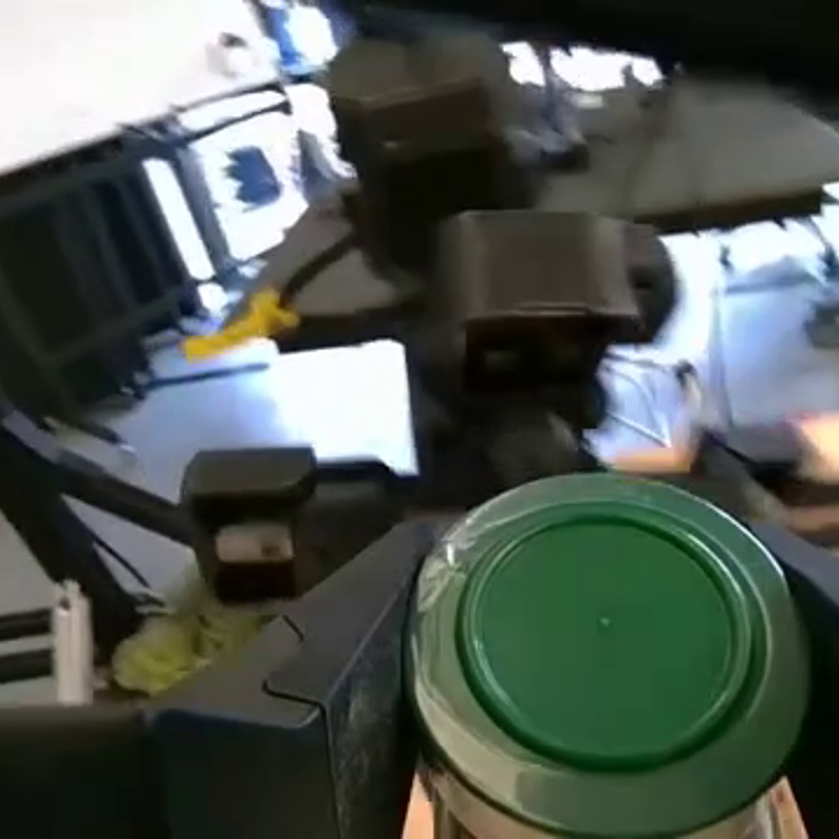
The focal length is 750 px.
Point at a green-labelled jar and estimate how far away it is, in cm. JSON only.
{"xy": [609, 667], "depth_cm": 7.5}
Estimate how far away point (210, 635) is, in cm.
58.8
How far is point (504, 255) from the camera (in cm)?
19.6
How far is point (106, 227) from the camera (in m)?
2.699
